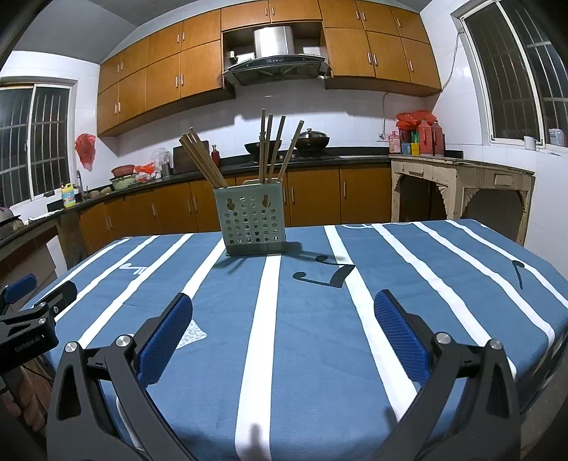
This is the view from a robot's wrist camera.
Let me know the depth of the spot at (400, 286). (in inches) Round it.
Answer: 11 inches
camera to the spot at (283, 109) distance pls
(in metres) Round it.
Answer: 1.87 metres
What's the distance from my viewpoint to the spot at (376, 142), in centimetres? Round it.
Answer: 191 centimetres
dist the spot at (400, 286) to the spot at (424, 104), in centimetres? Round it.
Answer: 243 centimetres
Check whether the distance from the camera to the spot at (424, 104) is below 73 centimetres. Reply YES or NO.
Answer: NO
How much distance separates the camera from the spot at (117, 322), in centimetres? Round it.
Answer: 24 centimetres
